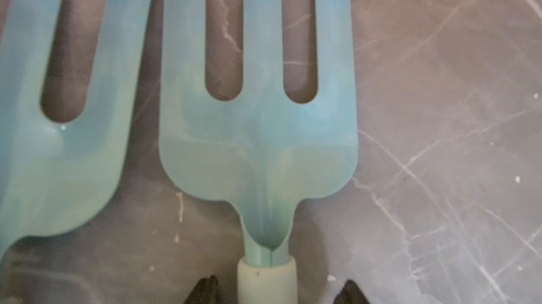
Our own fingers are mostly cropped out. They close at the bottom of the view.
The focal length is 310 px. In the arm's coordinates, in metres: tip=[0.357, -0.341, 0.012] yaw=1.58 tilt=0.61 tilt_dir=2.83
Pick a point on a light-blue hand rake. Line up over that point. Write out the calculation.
Light-blue hand rake: pixel (260, 152)
Going straight down, the gripper lands at: (271, 297)
Gap right in the image: about -0.004 m
Gap up in the image: about 0.042 m
Image right, in the arm's axes = (cos(yaw), sin(yaw)) = (cos(1.58), sin(1.58)) = (-0.009, 1.000)
Image up, in the arm's axes = (-sin(yaw), cos(yaw)) = (-1.000, -0.009)
Move = gap right * image right + gap up * image up = -0.004 * (-0.009, 1.000) + 0.042 * (-1.000, -0.009) = (-0.042, -0.004) m
New position = tip + move = (0.357, -0.341) + (-0.042, -0.004) = (0.315, -0.345) m
Length of the move = sqrt((-0.042)^2 + (-0.004)^2) = 0.042 m
Lined up before moving (within 0.02 m)? 0.042 >= 0.02, so no
